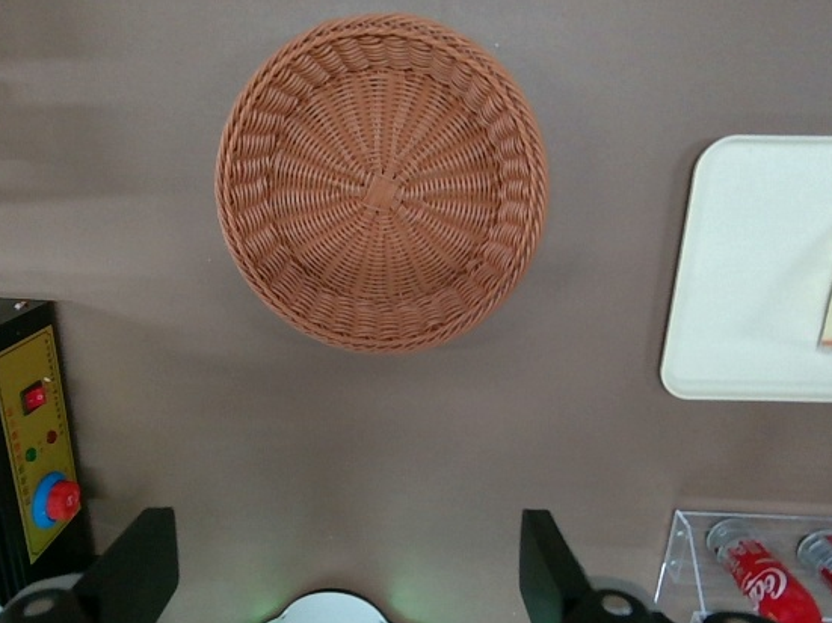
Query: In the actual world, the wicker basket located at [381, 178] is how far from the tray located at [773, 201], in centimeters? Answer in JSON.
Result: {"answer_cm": 37.3}
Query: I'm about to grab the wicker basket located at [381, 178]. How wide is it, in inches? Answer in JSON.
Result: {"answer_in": 11.3}
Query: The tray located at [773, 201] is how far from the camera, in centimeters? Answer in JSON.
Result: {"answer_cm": 55.3}
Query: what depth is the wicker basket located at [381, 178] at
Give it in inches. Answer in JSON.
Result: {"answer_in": 21.6}
